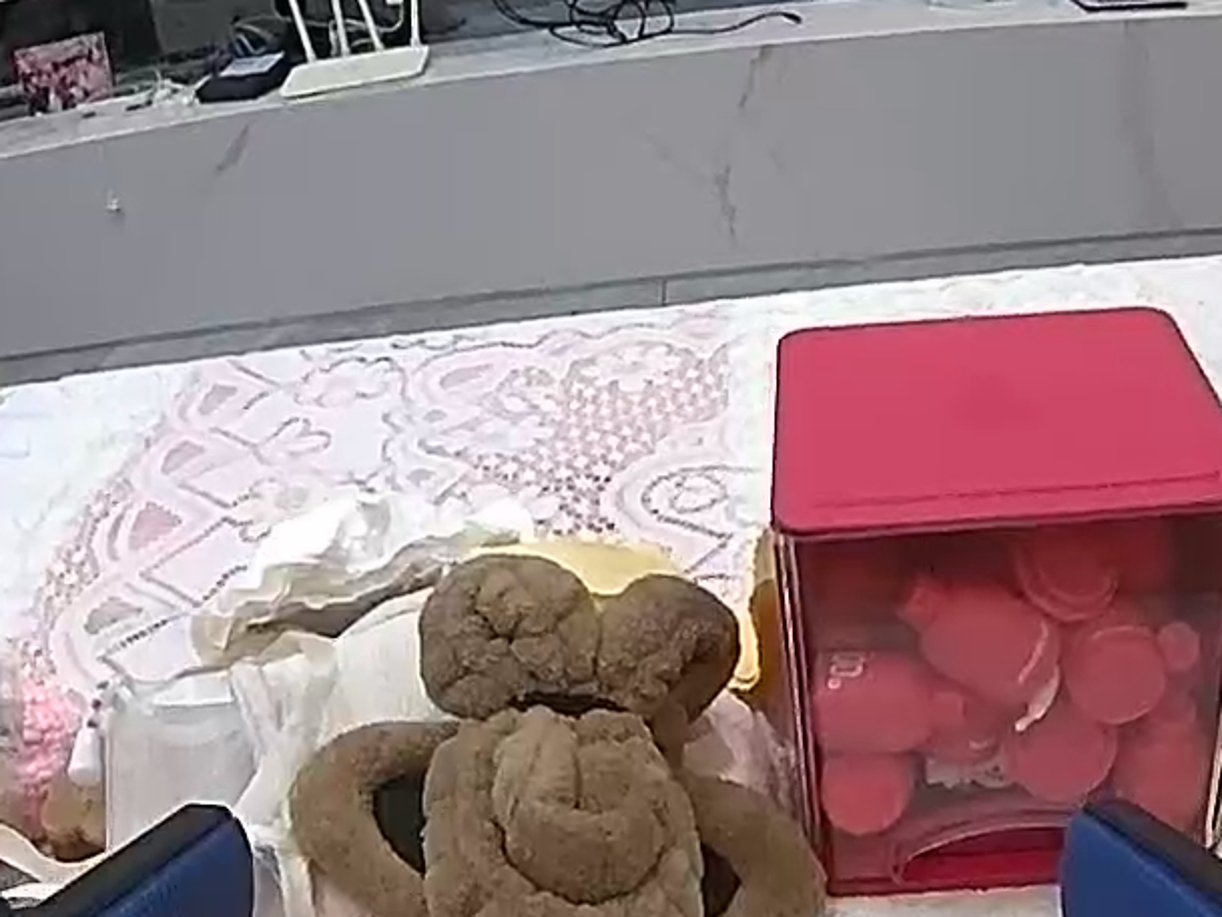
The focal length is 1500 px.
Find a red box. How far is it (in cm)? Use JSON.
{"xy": [1012, 508], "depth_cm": 32.7}
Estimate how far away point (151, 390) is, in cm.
74.6
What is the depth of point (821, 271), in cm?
184.6
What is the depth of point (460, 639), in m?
0.364
